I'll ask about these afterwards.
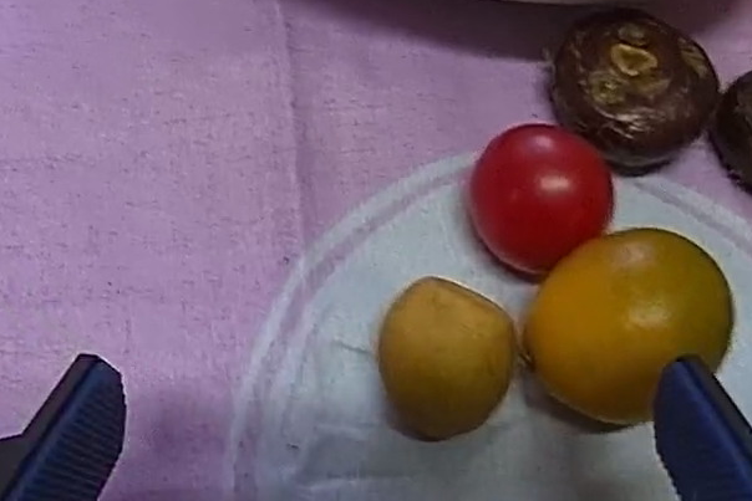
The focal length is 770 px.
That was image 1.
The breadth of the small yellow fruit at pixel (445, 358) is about 26 mm.
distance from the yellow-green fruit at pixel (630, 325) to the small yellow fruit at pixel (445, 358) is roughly 33 mm
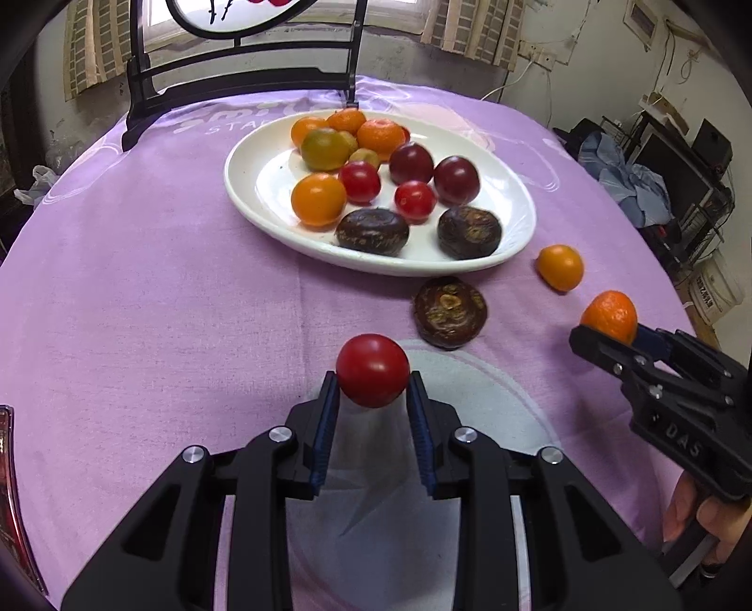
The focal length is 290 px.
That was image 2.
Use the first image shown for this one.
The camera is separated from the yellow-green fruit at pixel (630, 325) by 126 mm.
